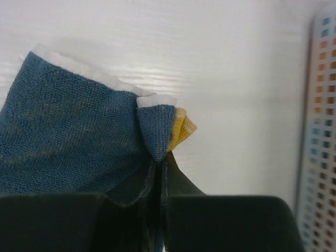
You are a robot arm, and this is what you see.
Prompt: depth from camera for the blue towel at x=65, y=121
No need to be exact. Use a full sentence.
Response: The range from the camera to the blue towel at x=65, y=121 is 12 cm.

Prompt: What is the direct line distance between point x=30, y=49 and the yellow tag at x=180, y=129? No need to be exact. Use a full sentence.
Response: Taking depth into account, point x=30, y=49 and the yellow tag at x=180, y=129 are 11 cm apart.

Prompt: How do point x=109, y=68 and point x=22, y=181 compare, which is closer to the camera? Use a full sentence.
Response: Of point x=22, y=181 and point x=109, y=68, the one nearer the lens is point x=22, y=181.

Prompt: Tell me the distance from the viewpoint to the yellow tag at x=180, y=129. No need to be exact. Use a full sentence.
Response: Measured from the camera, the yellow tag at x=180, y=129 is 14 cm away.

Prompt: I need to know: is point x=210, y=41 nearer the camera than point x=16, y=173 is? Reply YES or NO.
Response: NO

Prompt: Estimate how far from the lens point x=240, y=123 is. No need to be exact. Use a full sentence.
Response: Point x=240, y=123 sits 20 cm from the camera.

